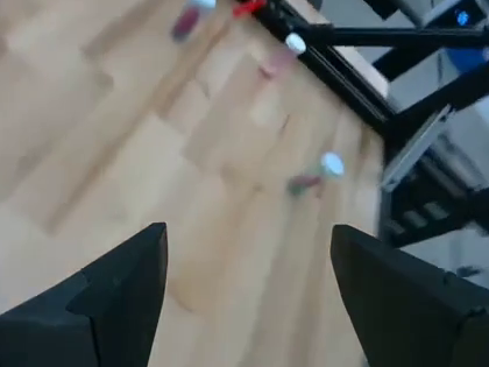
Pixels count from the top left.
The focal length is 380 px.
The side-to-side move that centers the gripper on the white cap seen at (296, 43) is 0.085 m right.
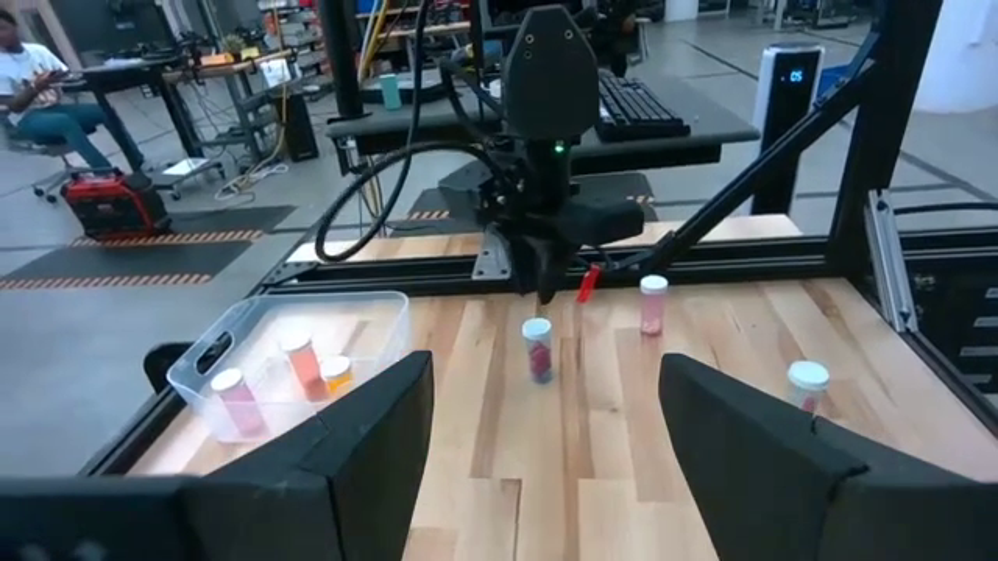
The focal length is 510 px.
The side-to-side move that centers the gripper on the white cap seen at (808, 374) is 0.219 m right.
